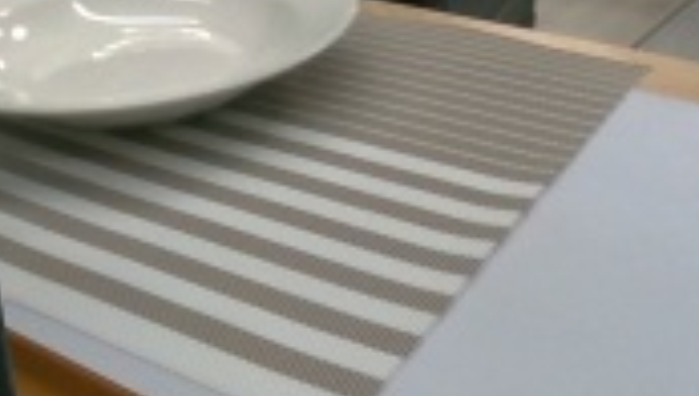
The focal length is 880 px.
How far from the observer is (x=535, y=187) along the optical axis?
1.128 feet

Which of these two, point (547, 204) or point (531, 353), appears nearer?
point (531, 353)

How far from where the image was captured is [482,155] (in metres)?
0.368

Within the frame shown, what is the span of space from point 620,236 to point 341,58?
0.199 metres

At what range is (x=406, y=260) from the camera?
305 mm

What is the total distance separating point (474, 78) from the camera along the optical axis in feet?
1.426

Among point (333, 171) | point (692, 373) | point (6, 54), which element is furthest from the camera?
point (6, 54)

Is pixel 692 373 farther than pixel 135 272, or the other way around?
pixel 135 272

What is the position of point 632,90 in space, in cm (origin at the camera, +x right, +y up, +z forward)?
(13.4, 5.0, 41.9)

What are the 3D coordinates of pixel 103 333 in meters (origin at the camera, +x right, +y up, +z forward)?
(-0.077, -0.043, 0.277)

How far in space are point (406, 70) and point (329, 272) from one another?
0.175 m

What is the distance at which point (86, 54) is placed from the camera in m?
0.455

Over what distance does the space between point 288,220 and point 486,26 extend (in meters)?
0.272

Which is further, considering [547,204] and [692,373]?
[547,204]

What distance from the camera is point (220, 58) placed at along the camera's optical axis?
1.468ft

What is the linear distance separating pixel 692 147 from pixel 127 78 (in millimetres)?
259

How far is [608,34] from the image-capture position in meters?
2.395

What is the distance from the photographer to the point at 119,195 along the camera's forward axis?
35.0 cm

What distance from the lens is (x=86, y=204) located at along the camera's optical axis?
34.5 cm

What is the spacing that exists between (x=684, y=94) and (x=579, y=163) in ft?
0.443

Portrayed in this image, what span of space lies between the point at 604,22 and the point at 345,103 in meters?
2.225

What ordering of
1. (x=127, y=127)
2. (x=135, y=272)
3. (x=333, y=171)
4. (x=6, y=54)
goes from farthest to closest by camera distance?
1. (x=6, y=54)
2. (x=127, y=127)
3. (x=333, y=171)
4. (x=135, y=272)

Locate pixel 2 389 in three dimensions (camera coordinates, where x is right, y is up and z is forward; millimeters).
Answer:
(-32, -18, 80)
